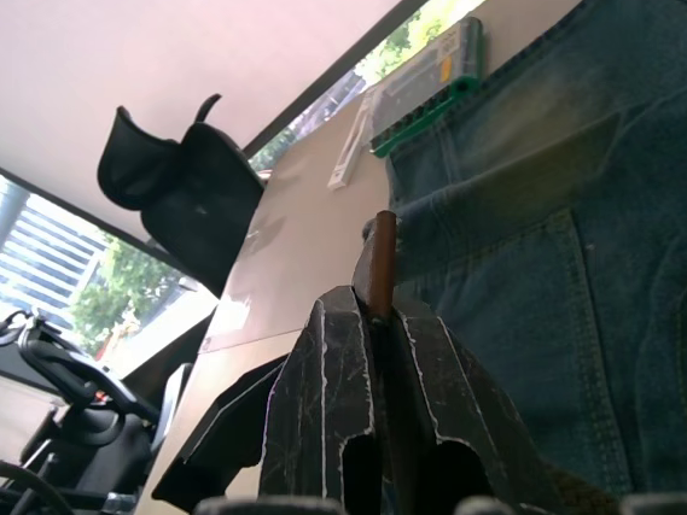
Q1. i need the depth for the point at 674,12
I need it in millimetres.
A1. 300

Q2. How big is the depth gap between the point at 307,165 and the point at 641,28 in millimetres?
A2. 439

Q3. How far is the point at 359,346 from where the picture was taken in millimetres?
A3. 70

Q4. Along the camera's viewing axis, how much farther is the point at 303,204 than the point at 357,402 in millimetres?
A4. 627

